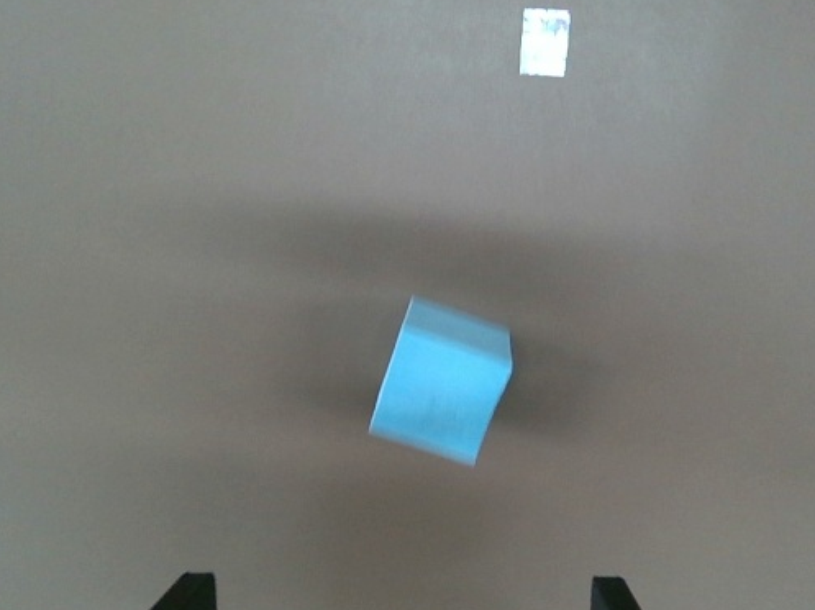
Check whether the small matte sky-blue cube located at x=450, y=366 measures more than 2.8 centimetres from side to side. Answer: yes
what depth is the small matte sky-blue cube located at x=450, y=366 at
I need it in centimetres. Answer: It's 33.1 centimetres away.
